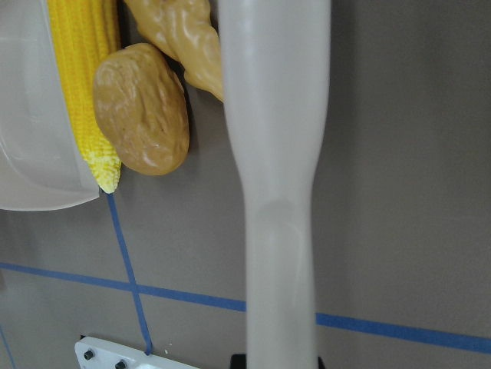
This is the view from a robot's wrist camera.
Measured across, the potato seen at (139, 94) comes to six centimetres.
